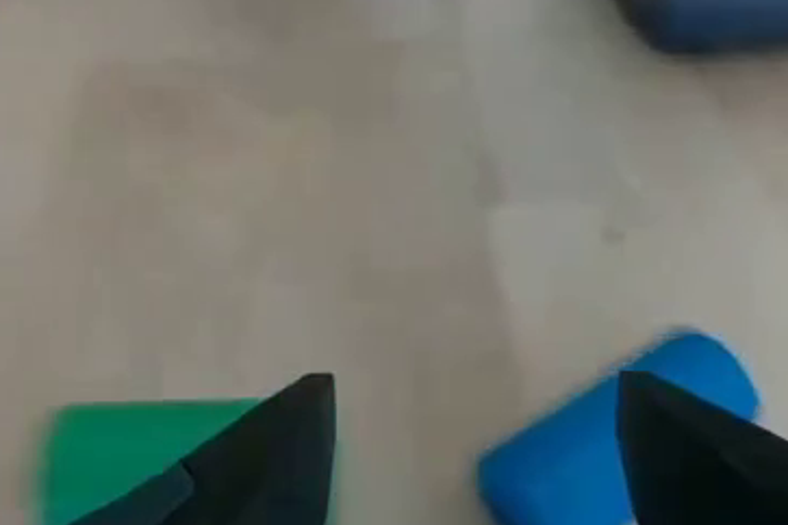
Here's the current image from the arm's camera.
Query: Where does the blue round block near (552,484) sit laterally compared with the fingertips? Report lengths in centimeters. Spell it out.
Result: Two centimetres right.
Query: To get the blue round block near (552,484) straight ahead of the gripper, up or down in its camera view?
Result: Down.
